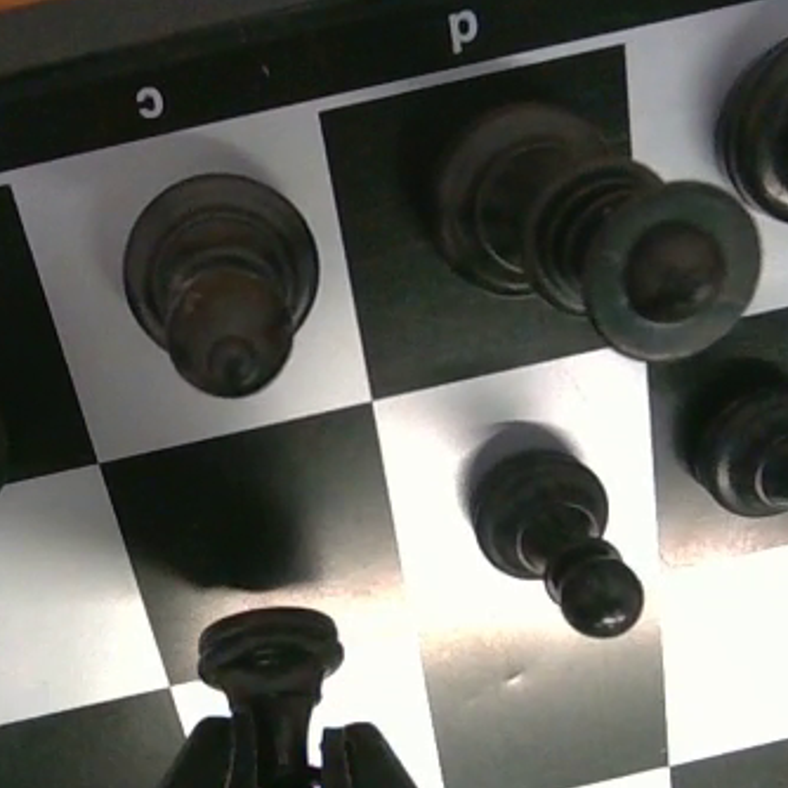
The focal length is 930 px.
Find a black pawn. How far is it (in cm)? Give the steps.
Pixel: (536, 508)
Endpoints: (502, 569), (605, 530)
Size in the image = √((605 − 502)² + (569 − 530)²) = 110 px
Actual size ≈ 1.2 cm
Distance = focal length × actual size ÷ size in the image = 930 × 1.2 ÷ 110 = 10.1 cm
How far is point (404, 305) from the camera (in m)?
0.10
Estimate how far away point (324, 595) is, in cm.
11.3
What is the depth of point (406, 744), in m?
0.12
